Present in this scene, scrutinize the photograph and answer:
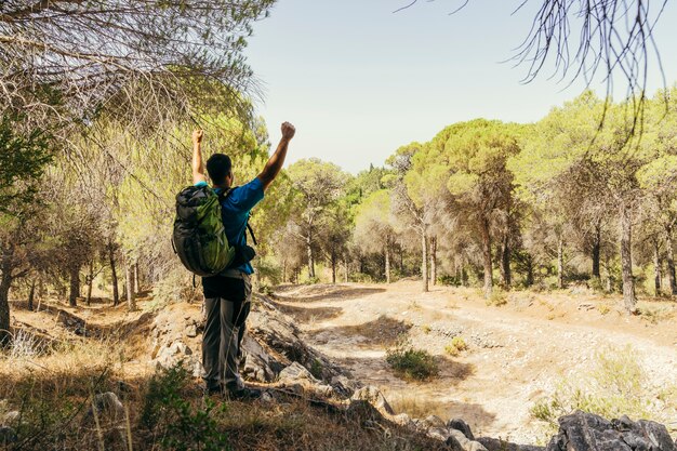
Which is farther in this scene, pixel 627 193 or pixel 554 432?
pixel 627 193

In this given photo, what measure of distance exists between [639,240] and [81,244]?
90.6 ft

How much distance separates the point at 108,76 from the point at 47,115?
0.80 metres

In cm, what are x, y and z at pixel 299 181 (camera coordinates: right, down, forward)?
(-320, -359, 3425)

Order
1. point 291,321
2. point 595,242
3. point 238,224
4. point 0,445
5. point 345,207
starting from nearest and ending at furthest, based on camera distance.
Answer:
1. point 0,445
2. point 238,224
3. point 291,321
4. point 595,242
5. point 345,207

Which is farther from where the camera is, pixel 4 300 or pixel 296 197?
pixel 296 197

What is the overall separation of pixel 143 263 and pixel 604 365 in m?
11.5

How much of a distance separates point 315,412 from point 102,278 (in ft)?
108

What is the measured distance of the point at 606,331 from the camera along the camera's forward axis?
44.4ft

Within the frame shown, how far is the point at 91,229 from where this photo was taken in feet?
44.1

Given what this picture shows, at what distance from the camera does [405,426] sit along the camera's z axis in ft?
13.7

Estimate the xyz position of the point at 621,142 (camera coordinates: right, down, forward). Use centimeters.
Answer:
(897, -264, 1342)

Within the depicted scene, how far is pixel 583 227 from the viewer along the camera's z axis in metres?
16.0

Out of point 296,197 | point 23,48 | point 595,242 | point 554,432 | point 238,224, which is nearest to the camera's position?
point 238,224

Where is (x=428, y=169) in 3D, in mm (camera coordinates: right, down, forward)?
(4949, -3082, 23188)

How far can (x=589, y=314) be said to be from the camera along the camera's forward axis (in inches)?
604

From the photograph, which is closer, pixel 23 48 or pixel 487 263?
pixel 23 48

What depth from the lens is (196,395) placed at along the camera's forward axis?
3721 millimetres

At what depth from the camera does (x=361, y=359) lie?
15.1 m

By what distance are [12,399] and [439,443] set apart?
11.3 ft

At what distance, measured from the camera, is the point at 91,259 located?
54.2 ft

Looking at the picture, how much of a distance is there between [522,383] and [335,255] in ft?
89.8

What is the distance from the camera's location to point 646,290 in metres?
25.7
